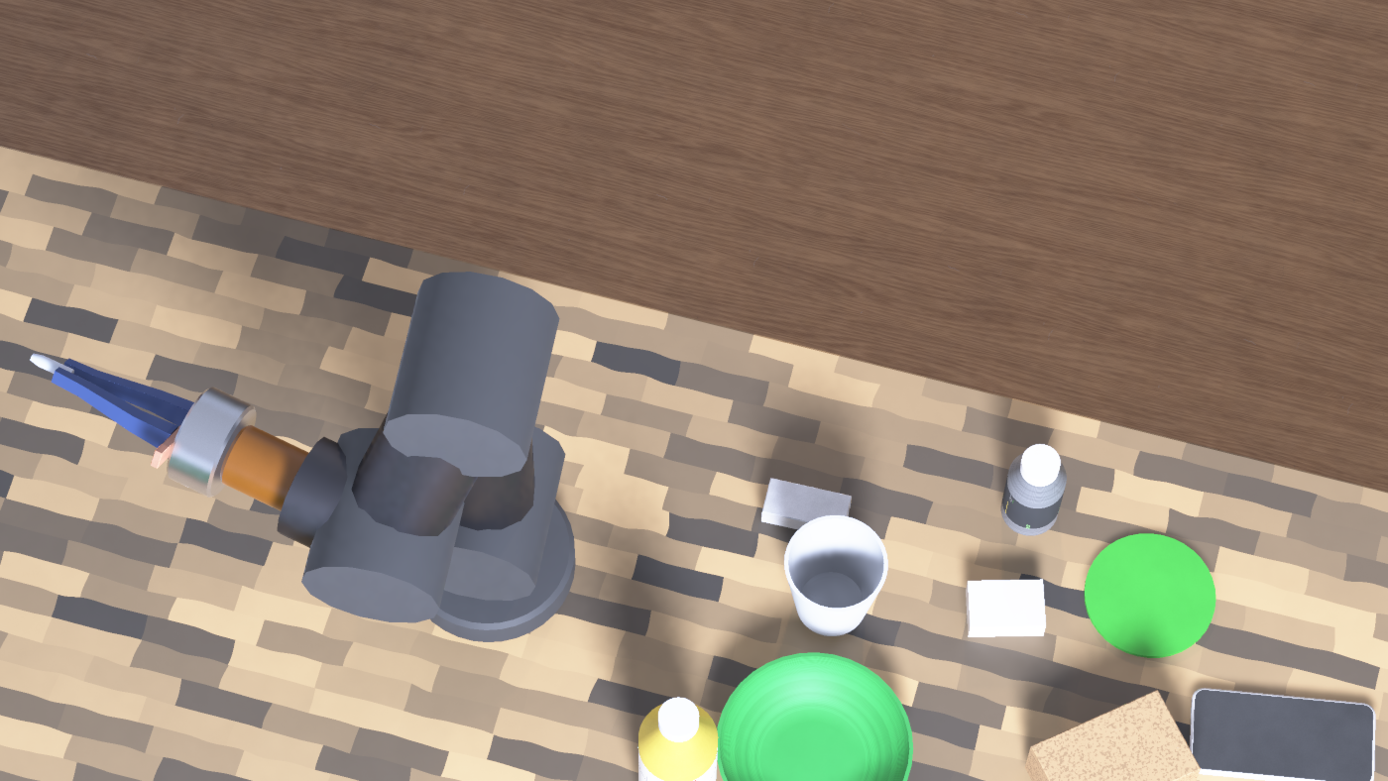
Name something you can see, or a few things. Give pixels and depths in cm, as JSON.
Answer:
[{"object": "block", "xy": [1005, 608], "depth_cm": 293.8}, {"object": "bottle", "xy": [677, 743], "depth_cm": 276.4}]

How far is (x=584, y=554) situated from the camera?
2.976 metres

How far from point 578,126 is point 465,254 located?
185 mm

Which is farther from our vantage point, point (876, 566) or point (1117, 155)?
point (1117, 155)

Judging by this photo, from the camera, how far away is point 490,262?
3.801m

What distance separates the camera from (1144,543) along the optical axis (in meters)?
2.981

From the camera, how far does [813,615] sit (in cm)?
290.0

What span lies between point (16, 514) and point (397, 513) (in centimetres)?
44.0

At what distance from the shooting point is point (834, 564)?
295.8cm

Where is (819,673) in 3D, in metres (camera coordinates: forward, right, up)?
(2.915, 0.097, -0.219)

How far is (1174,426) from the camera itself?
12.255 ft

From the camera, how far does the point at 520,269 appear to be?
149.54 inches

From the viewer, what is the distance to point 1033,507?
2.934 m

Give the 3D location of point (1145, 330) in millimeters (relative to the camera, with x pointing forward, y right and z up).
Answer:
(3778, 453, 60)

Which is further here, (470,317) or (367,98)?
(367,98)

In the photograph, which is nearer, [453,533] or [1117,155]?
[453,533]

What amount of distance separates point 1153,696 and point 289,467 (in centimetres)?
68.4

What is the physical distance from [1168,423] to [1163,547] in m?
0.769
